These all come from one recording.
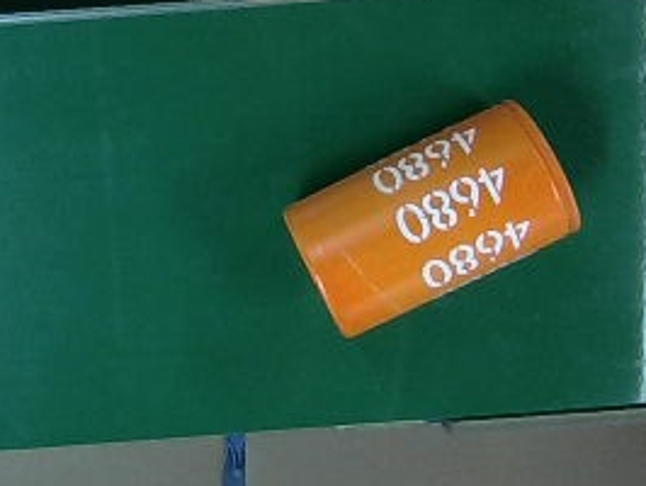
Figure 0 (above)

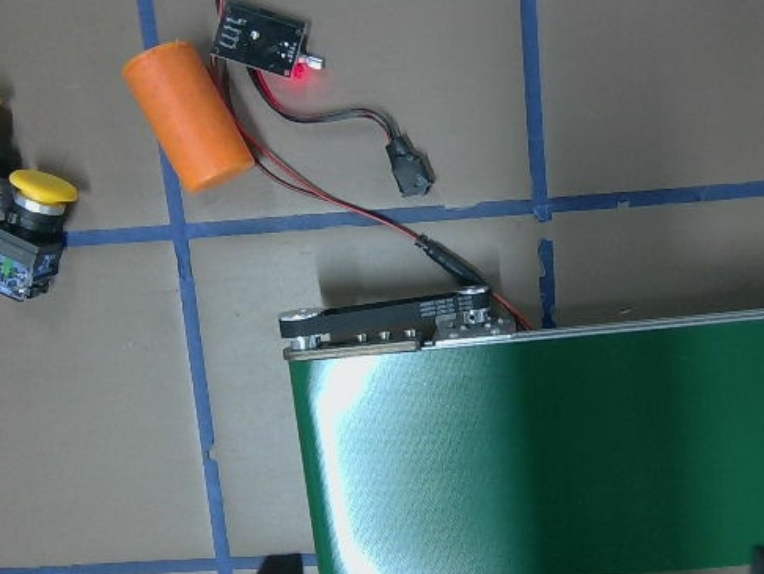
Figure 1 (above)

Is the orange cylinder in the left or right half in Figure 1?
left
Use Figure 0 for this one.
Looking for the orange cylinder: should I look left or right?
right
